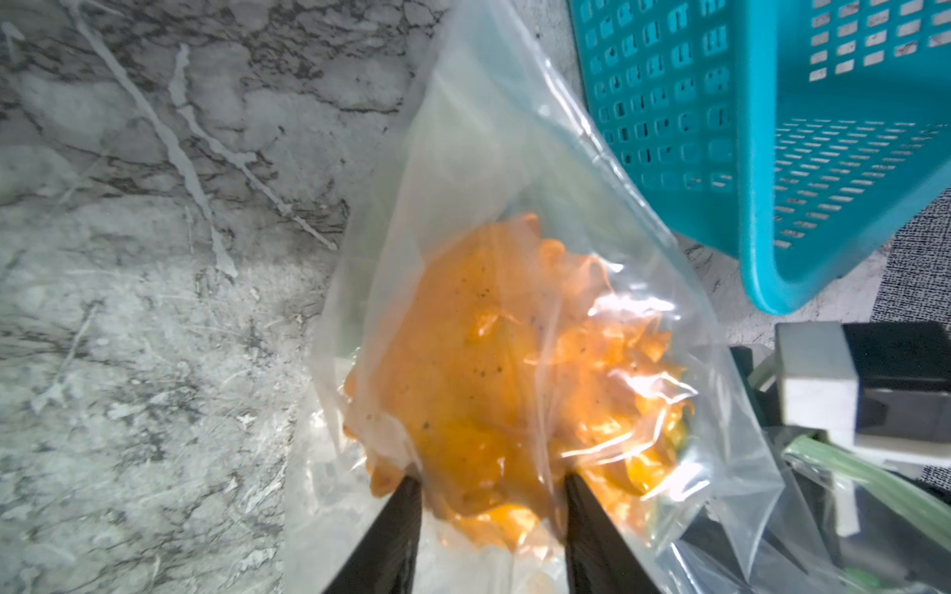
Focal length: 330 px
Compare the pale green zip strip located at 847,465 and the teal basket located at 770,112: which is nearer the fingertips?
The teal basket.

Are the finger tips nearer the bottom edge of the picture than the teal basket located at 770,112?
Yes.

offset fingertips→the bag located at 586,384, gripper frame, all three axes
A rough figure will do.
Right: 1 inch / up: 1 inch / forward: 0 inches.

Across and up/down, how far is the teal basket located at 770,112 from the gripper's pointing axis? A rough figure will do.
In the gripper frame, pointing the fingers straight at the teal basket located at 770,112 calls for a shift of 3 inches to the right and 4 inches up.

